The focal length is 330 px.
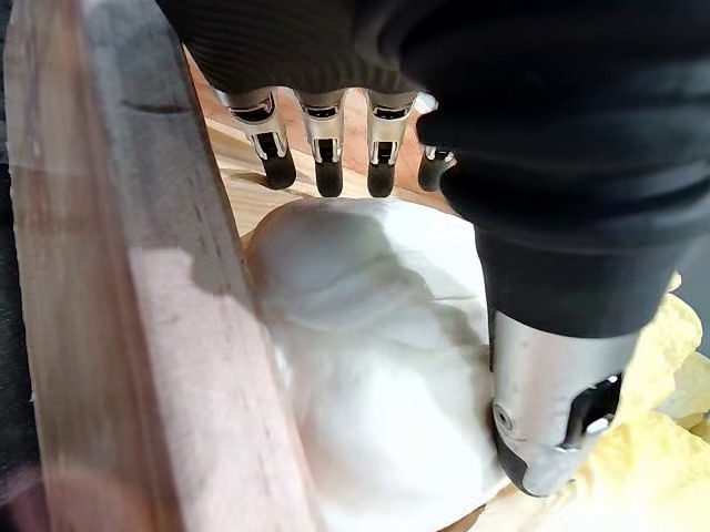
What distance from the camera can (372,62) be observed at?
0.07 m

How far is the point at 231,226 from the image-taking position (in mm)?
70

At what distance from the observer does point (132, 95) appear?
0.224 feet

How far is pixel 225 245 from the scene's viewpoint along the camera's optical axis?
2.67 inches

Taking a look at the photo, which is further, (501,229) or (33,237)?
(33,237)

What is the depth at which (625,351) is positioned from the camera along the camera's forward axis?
2.68 inches

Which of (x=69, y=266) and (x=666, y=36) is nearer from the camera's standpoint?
(x=666, y=36)

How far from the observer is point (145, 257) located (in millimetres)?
60

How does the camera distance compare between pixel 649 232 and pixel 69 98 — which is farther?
pixel 69 98

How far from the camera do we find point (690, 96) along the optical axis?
0.04 m

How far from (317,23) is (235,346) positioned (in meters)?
0.06

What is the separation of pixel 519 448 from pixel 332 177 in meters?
0.12

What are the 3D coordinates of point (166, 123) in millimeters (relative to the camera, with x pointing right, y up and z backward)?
(-41, 32, -70)

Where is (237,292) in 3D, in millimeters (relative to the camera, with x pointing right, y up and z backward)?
(-25, -3, -67)

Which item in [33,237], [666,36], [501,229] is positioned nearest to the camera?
[666,36]

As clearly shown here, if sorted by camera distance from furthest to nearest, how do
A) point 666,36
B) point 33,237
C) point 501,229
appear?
point 33,237, point 501,229, point 666,36

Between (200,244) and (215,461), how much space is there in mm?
39

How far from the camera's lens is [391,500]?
0.07 m

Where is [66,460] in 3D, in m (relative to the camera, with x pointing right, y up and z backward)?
(-0.066, -0.041, -0.073)

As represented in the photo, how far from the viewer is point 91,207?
0.213ft

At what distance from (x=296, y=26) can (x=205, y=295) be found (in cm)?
5.2

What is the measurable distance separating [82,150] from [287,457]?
72mm

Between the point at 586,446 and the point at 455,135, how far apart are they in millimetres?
77
